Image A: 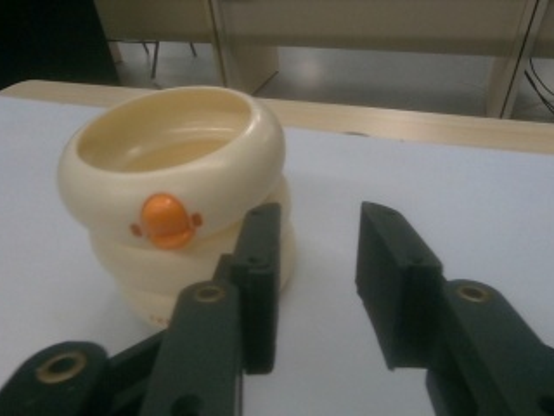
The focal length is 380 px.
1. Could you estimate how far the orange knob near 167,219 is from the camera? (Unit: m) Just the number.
0.14
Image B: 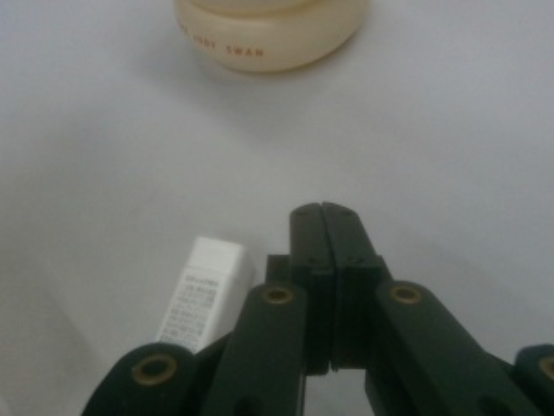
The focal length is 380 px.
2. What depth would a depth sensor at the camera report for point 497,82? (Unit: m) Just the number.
0.17
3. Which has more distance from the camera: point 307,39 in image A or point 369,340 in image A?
point 307,39 in image A
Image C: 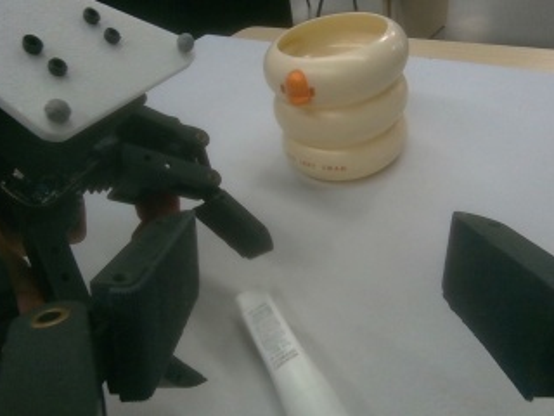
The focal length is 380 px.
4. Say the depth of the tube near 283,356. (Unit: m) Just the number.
0.18
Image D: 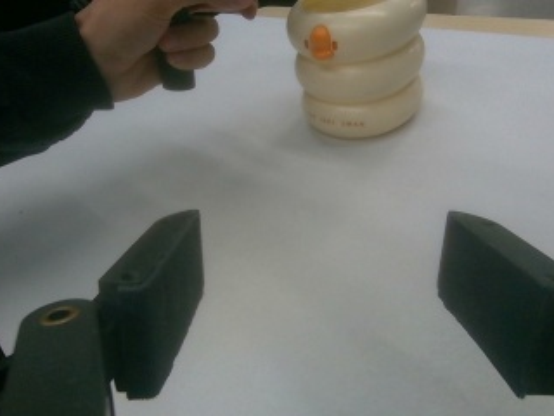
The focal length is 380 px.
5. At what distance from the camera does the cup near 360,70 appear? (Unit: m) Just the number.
0.27
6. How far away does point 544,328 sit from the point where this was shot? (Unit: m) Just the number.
0.07
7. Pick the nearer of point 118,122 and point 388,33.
point 388,33
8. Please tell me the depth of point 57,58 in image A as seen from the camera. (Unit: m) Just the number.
1.10
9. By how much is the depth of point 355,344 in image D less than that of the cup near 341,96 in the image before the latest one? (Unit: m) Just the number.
0.05
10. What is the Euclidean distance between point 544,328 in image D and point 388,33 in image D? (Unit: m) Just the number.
0.23
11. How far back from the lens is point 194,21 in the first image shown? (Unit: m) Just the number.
1.58
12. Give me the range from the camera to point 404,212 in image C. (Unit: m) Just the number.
0.26
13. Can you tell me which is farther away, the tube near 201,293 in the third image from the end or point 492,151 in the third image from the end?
point 492,151 in the third image from the end
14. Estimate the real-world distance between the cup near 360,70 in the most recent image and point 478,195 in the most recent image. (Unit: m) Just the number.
0.12
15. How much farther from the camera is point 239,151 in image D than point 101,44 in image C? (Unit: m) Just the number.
0.22
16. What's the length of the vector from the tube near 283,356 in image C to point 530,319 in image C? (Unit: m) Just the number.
0.13
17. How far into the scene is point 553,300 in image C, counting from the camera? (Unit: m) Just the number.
0.06
